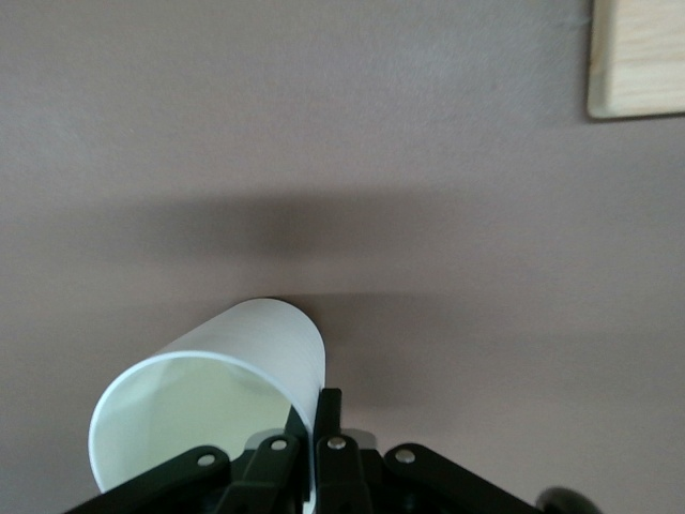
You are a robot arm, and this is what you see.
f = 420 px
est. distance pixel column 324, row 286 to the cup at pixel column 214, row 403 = 7.3 cm
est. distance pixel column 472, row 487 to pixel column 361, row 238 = 11.0 cm
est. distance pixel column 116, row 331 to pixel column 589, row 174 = 22.9 cm
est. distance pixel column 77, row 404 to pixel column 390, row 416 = 16.4 cm
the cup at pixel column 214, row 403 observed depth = 18.7 cm
